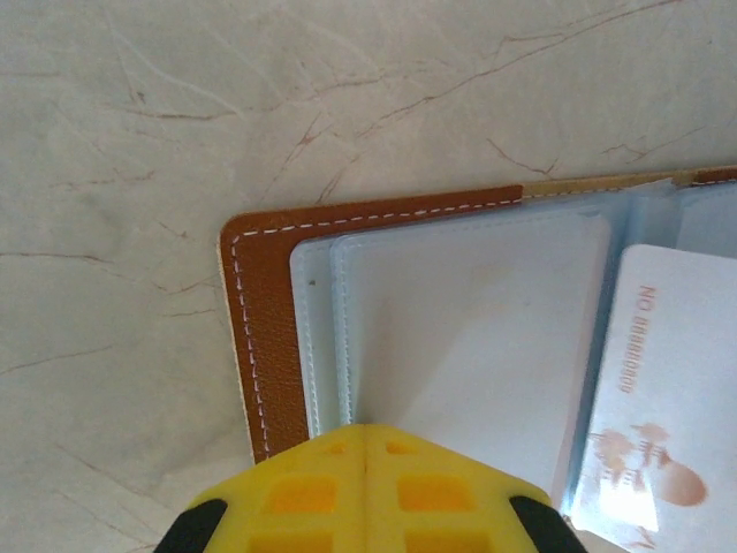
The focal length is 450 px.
far object the counter near <139, 138> vs the sleeves near <461, 324>: the sleeves
camera range to the card holder near <259, 300>: 8 cm
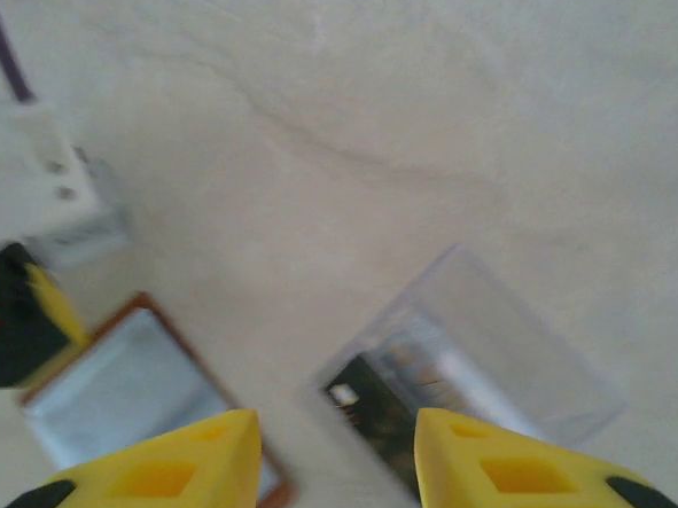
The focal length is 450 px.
far object the spot at <234, 140> vs the spot at <539, 319>: the spot at <234, 140>
camera range to the spot at <127, 291>: 29 cm
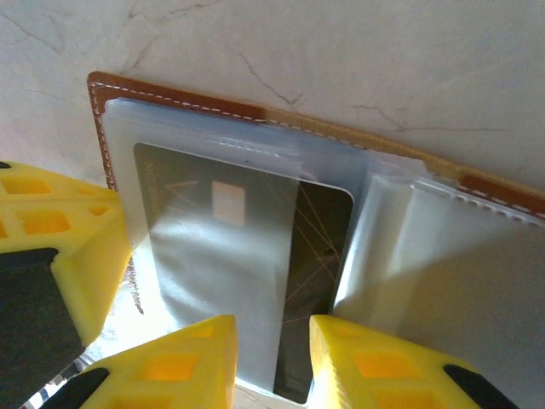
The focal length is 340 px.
far object the card holder near <170, 98> vs the spot at <507, 289>: the card holder near <170, 98>
camera range to the spot at <135, 53>: 9 cm
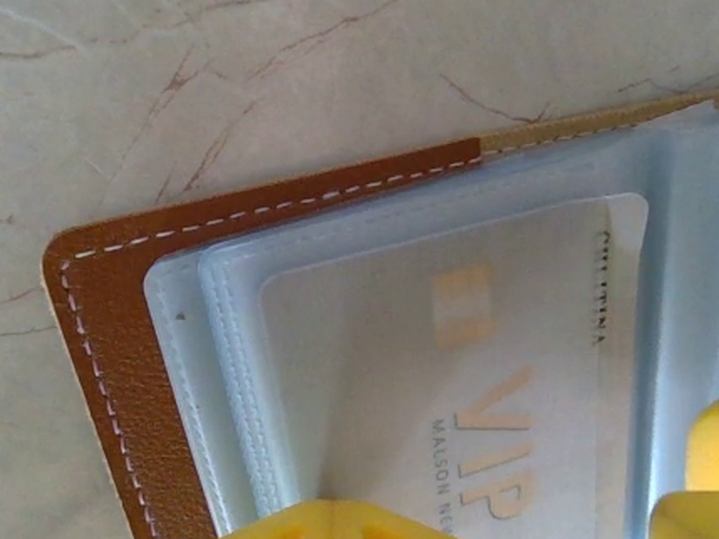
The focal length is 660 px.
camera range to the spot at <711, 415>: 9 cm
